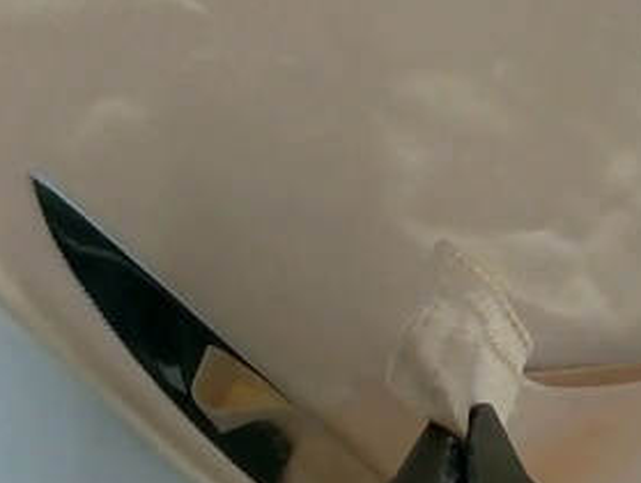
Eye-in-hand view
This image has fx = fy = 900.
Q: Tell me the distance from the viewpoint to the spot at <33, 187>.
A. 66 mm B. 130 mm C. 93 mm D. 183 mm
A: D
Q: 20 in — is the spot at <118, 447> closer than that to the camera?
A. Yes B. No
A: A
